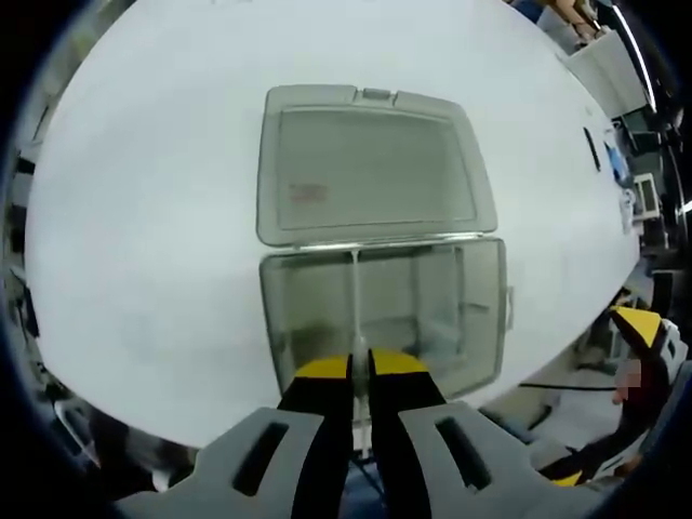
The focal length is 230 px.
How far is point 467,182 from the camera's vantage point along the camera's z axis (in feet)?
0.543

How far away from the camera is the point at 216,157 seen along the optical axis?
14.7cm

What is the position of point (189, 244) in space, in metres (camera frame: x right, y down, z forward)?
(-0.126, -0.006, 0.142)

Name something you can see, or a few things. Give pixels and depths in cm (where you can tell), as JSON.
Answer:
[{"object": "clear plastic box", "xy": [381, 314]}, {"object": "thin translucent divider", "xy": [355, 292], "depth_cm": 16.7}]

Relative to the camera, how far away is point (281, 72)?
0.157 meters

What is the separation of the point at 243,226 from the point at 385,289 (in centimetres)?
11.5

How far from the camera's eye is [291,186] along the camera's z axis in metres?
0.136

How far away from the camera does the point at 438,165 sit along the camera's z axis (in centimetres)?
17.0

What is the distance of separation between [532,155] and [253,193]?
0.328 metres

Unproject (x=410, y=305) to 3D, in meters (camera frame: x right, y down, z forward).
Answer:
(0.043, 0.042, 0.176)

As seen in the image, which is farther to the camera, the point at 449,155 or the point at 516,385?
the point at 516,385

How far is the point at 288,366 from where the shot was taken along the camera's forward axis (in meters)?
0.155

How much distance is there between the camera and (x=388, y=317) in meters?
0.172

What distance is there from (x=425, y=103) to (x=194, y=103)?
21.0cm

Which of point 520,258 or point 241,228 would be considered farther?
point 520,258

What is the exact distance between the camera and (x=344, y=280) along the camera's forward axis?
0.544 ft

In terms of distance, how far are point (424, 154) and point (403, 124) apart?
30mm
